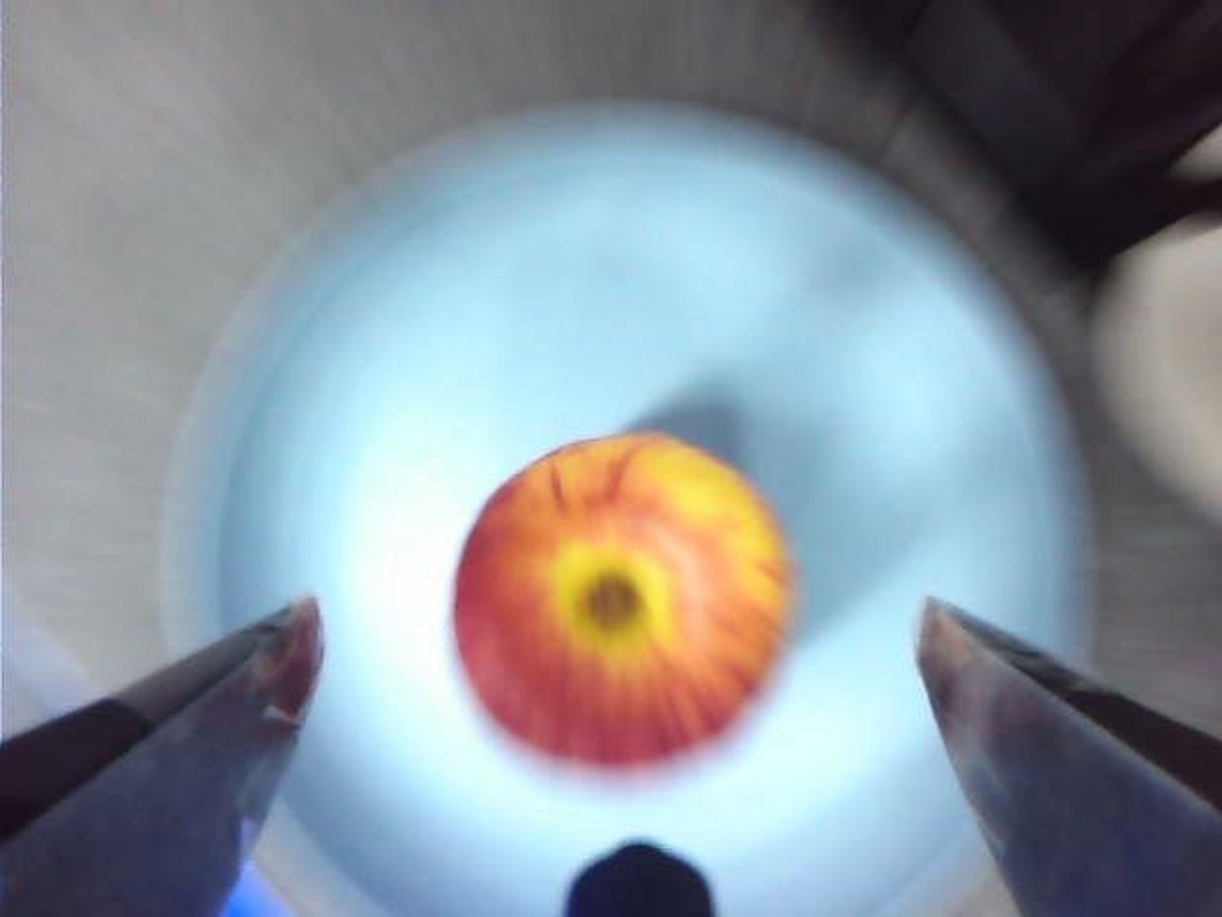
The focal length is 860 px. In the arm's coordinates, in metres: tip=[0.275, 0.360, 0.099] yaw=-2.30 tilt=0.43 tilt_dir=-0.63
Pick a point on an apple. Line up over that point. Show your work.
Apple: at (623, 595)
Where the gripper would land: (628, 609)
Error right in the image ≈ -0.001 m
Error up in the image ≈ 0.002 m
Image right, in the arm's axes = (cos(yaw), sin(yaw)) = (cos(-2.30), sin(-2.30)) = (-0.666, -0.746)
Image up, in the arm's axes = (-sin(yaw), cos(yaw)) = (0.746, -0.666)
Move = error right · image right + error up · image up = -0.001 · (-0.666, -0.746) + 0.002 · (0.746, -0.666) = (0.002, -0.001) m
Target = tip + move = (0.275, 0.360) + (0.002, -0.001) = (0.277, 0.359) m
Distance to move = √(0.002² + (-0.001)²) = 0.002 m
Lined up before the move (within 0.02 m)? 0.002 < 0.02, so yes
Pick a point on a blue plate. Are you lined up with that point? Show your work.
Blue plate: at (573, 289)
Where the gripper would land: (628, 609)
Error right in the image ≈ -0.017 m
Error up in the image ≈ 0.071 m
Image right, in the arm's axes = (cos(yaw), sin(yaw)) = (cos(-2.30), sin(-2.30)) = (-0.666, -0.746)
Image up, in the arm's axes = (-sin(yaw), cos(yaw)) = (0.746, -0.666)
Move = error right · image right + error up · image up = -0.017 · (-0.666, -0.746) + 0.071 · (0.746, -0.666) = (0.064, -0.035) m
Target = tip + move = (0.275, 0.360) + (0.064, -0.035) = (0.339, 0.325) m
Distance to move = √(0.064² + (-0.035)²) = 0.073 m
Lined up (within 0.02 m)? 0.073 ≥ 0.02, so no
